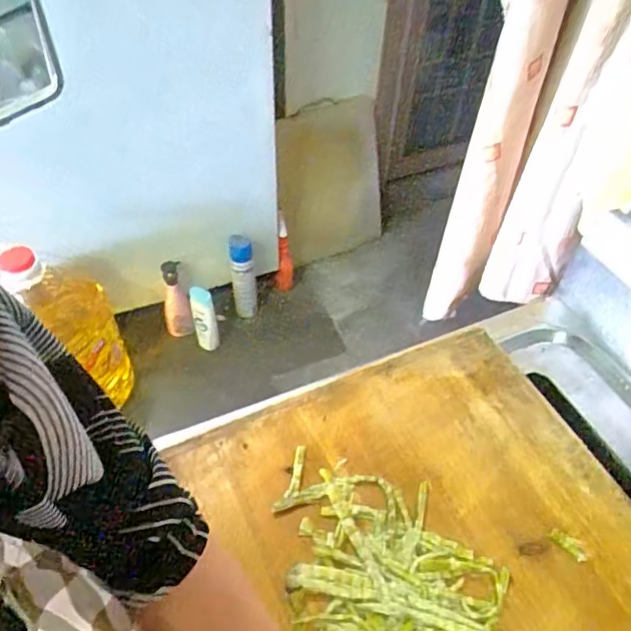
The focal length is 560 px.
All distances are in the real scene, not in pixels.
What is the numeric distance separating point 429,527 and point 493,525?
2.26 inches

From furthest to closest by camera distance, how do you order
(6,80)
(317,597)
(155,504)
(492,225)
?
1. (6,80)
2. (492,225)
3. (317,597)
4. (155,504)

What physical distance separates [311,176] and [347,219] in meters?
0.170

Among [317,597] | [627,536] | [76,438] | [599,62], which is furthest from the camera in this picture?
[599,62]

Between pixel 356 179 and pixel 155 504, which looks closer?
pixel 155 504

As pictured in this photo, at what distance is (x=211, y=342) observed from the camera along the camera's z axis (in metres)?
1.470

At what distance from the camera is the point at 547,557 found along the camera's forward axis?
477 millimetres

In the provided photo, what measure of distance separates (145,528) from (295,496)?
0.240m

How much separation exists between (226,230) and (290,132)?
0.301 meters

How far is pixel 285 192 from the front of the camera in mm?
1507

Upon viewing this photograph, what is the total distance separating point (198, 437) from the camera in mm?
533

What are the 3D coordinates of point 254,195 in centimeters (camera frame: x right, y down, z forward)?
(-15.2, -29.9, 141.0)

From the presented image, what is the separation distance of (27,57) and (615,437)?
5.538 ft

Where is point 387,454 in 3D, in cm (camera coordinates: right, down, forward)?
(6.7, 13.1, 53.1)

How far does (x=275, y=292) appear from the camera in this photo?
1.510 meters

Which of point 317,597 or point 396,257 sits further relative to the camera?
point 396,257

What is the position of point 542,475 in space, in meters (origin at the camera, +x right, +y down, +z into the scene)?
(0.211, 0.149, 0.524)

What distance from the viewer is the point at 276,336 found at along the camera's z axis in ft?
5.115

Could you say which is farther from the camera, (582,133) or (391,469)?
(582,133)

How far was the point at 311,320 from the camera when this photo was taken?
1.537 metres

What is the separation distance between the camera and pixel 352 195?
1499 millimetres

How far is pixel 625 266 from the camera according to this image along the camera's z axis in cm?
61.9

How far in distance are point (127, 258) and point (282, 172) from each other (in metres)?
0.449
